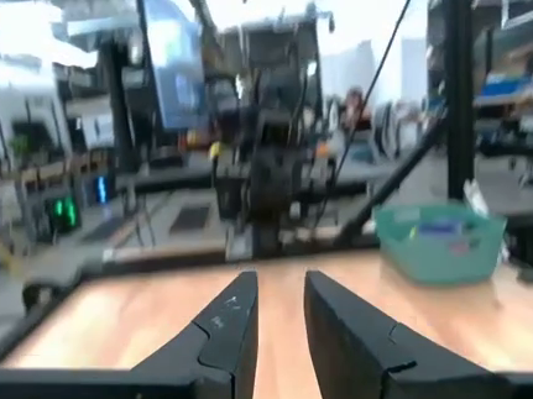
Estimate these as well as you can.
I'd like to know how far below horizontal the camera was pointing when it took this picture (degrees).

13

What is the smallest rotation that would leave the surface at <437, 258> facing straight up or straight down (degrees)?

87

